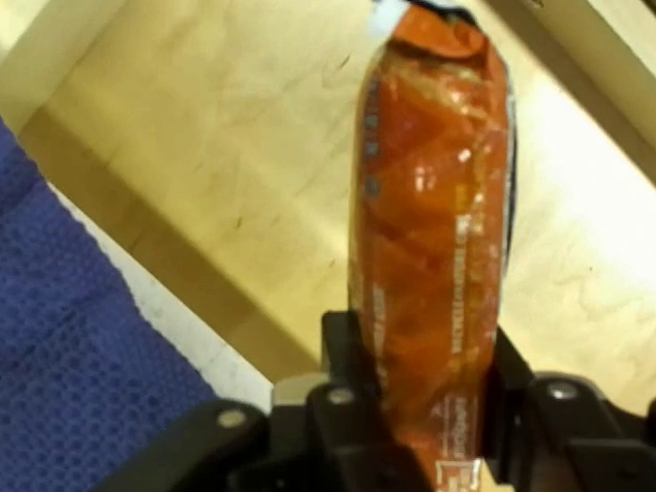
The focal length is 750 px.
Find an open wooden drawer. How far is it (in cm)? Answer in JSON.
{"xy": [223, 124], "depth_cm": 34.7}
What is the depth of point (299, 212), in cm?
35.7
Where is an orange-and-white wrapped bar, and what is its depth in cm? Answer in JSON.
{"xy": [432, 196], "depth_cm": 13.0}
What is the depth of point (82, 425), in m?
0.22
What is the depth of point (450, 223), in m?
0.13
